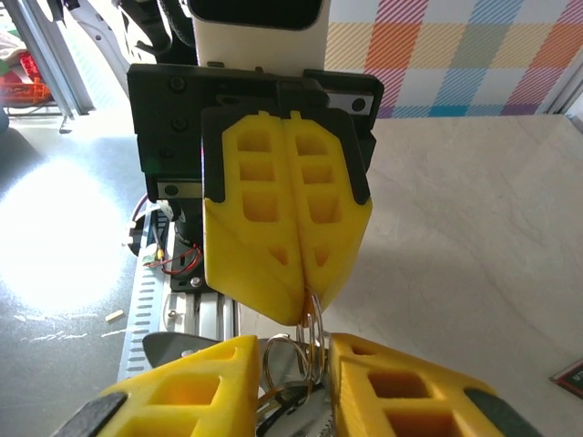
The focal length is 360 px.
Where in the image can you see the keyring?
[313,330]

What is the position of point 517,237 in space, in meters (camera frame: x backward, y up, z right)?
(-0.552, -0.027, 0.359)

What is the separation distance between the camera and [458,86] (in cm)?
74.9

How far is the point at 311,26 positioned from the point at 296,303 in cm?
9.8

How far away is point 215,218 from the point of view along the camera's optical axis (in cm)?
9.6

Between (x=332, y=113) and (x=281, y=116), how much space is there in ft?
0.058

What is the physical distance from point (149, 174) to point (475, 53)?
75.5 cm

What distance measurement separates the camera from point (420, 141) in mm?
683

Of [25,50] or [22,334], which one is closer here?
[22,334]

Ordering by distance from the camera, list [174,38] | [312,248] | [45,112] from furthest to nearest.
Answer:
[45,112], [174,38], [312,248]

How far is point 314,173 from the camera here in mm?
112

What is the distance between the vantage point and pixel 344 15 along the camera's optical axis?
0.607 meters

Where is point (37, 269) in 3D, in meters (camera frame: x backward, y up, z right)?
(-0.479, -0.066, -0.337)

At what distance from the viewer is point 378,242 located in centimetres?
53.4

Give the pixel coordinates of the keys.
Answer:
[290, 393]

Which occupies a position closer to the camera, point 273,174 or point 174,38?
point 273,174

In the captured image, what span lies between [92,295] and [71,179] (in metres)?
0.225

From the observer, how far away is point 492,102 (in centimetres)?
79.3

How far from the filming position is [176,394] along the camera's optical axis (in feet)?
0.234
